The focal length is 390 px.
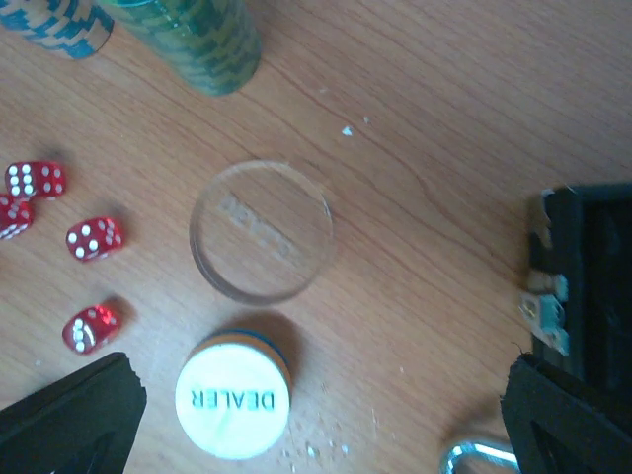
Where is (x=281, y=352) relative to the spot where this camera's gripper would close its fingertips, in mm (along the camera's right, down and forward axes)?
(-17, 18, 77)

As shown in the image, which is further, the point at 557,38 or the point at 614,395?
the point at 557,38

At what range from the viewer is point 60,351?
18.1 cm

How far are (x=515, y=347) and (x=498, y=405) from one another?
0.088ft

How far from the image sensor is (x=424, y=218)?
16.5 cm

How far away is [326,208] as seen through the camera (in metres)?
0.168

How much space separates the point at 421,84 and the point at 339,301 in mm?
99

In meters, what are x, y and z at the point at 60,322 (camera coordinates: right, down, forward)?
(-0.120, 0.040, 0.180)

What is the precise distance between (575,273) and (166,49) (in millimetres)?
156

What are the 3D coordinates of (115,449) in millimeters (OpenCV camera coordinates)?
(-44, 46, 83)

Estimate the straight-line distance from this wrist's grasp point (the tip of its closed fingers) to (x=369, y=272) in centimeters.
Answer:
7.8

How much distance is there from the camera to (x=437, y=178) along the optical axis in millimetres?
164

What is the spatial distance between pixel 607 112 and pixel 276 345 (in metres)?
0.171

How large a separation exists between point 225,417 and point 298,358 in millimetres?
38

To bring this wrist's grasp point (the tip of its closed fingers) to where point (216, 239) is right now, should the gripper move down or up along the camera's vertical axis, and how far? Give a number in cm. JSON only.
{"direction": "up", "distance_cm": 3.2}

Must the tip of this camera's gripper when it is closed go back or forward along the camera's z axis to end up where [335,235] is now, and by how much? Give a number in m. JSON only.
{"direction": "forward", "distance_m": 0.073}

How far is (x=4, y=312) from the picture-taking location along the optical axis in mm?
182

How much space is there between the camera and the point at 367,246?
0.167m

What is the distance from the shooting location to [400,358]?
0.553 feet

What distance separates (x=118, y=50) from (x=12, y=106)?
0.057m

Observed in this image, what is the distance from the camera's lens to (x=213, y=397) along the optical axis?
0.154 metres

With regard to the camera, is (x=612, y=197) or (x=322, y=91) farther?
(x=322, y=91)

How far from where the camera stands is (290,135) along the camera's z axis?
16.8 centimetres

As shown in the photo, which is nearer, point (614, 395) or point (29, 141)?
point (614, 395)

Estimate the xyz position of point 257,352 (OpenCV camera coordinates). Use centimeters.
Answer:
(-2.4, 4.6, 15.4)
